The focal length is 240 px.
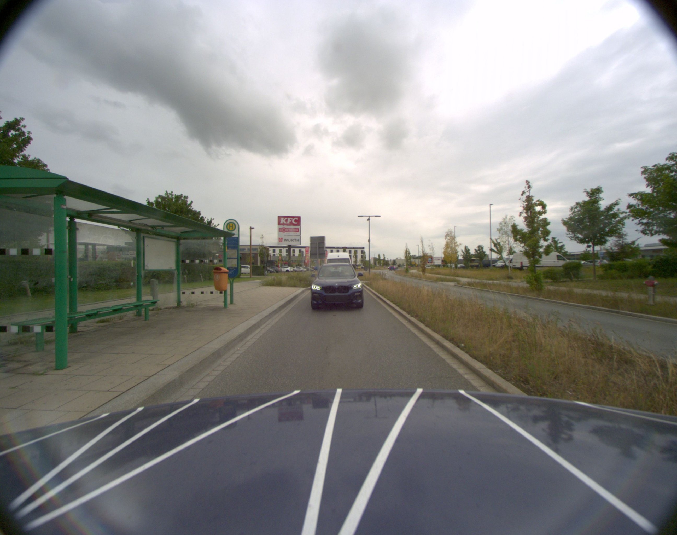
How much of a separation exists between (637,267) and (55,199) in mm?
27162

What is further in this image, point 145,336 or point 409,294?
point 409,294

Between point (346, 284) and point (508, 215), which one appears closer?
point (346, 284)

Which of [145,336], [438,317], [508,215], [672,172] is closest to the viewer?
[145,336]

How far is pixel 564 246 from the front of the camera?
142 feet

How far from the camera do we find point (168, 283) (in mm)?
16259

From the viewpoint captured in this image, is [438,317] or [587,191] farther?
[587,191]

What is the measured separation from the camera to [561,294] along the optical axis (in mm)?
11763

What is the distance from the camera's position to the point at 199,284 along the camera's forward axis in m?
16.6

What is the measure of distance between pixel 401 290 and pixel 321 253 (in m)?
26.8

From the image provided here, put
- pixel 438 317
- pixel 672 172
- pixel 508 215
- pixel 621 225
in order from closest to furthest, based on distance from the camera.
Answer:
pixel 438 317, pixel 672 172, pixel 621 225, pixel 508 215

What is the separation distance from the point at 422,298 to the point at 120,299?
11497 mm

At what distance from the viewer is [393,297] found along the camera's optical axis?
10.1m

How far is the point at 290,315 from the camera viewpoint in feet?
27.0

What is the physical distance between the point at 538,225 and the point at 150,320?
17148 mm

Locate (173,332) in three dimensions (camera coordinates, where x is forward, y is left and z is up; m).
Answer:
(5.28, 3.70, -1.39)

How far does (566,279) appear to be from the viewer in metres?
18.3

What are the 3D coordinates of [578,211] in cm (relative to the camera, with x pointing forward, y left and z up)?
(1661, -1671, 411)

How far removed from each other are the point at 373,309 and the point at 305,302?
3.73 m

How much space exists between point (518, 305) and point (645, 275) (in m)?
15.8

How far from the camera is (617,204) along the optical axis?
15669 millimetres

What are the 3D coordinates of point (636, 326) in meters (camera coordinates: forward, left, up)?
(6.65, -8.29, -1.57)

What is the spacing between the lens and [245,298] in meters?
10.8
